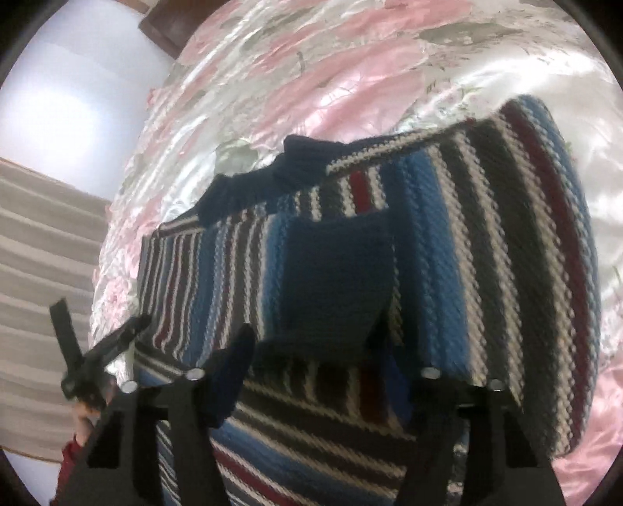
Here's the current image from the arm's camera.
Q1. What depth would a depth sensor at the camera report for the point at (x=260, y=342), in centimetres? Round it.
A1. 16 cm

Q2. What is the depth value of the point at (x=140, y=128), in centimetres? Round it.
A2. 118 cm

Q3. For the point at (x=423, y=80) and the point at (x=120, y=153), which is farther from the camera?
A3. The point at (x=120, y=153)

Q4. Which is the more faraway one, the point at (x=329, y=459) or the point at (x=257, y=108)?
A4. The point at (x=257, y=108)

